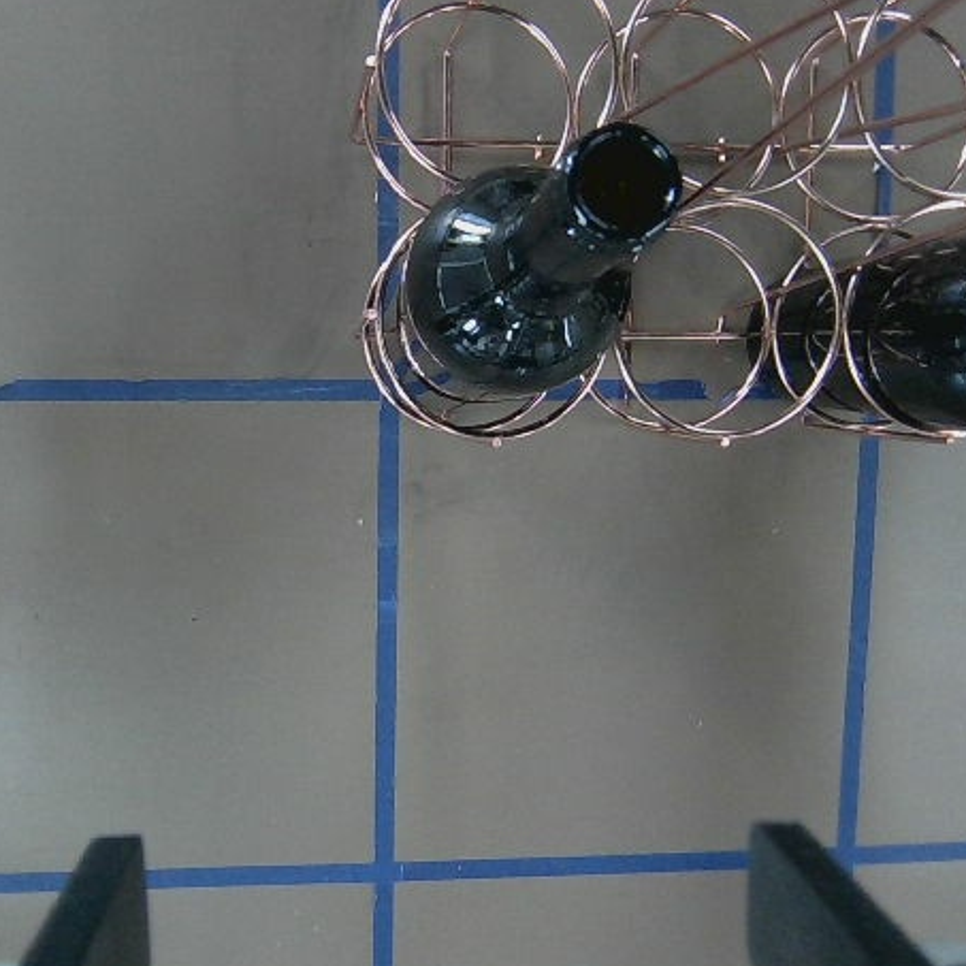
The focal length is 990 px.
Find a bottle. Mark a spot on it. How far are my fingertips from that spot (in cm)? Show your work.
Where the fingertips would meet: pixel (442, 850), depth: about 16.0 cm
Bottle: pixel (517, 267), depth: about 27.4 cm
Ahead = object depth - fingertip depth = 27.4 - 16.0 = 11.4 cm
Right of the fingertips: about 2.9 cm
Down from the fingertips: about -11.9 cm
Total distance = sqrt(ahead^2 + right^2 + down^2) = sqrt(11.4^2 + 2.9^2 + (-11.9)^2) = 16.7 cm
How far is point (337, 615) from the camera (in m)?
0.474
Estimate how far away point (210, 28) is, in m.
0.442
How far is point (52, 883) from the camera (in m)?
0.478
